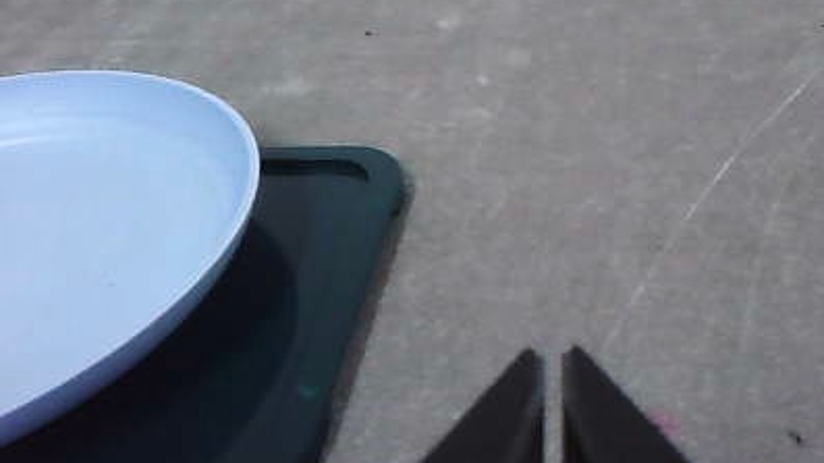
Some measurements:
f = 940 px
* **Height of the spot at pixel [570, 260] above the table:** 0.000 m
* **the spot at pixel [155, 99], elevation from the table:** 0.029 m
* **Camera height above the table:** 0.212 m
